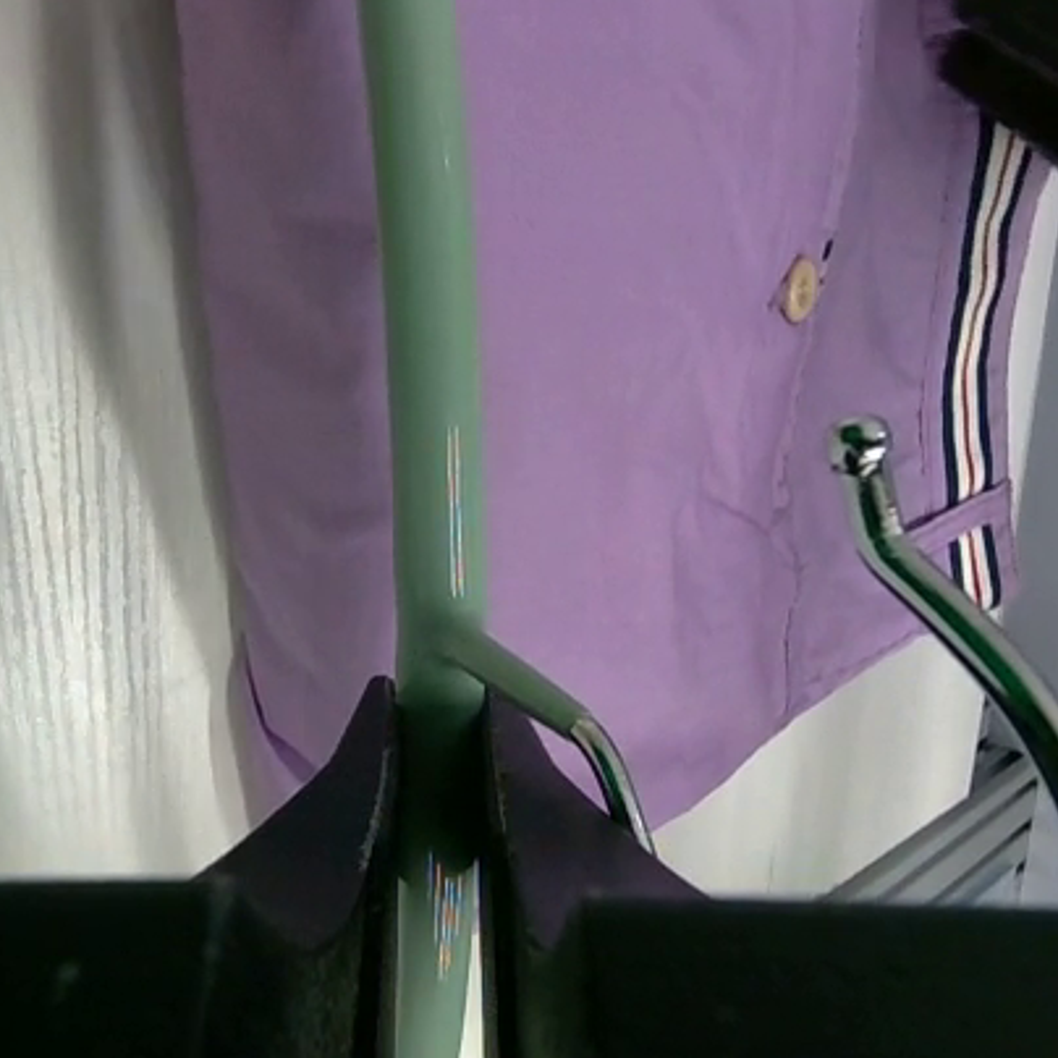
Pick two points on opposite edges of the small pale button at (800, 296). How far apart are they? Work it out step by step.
Physical span ≈ 1.6 cm
Edges: (800, 257), (800, 323)
Apparent span = 323 - 257 = 66 px
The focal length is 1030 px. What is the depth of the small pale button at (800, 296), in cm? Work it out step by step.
Depth = focal length · physical span / apparent span = 1030 · 1.6 / 66 = 25.0 cm
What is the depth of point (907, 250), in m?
0.291
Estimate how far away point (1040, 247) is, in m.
0.497
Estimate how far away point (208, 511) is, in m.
0.216
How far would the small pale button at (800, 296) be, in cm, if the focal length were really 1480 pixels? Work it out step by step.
Depth = focal length · physical span / apparent span = 1480 · 1.6 / 66 = 35.9 cm
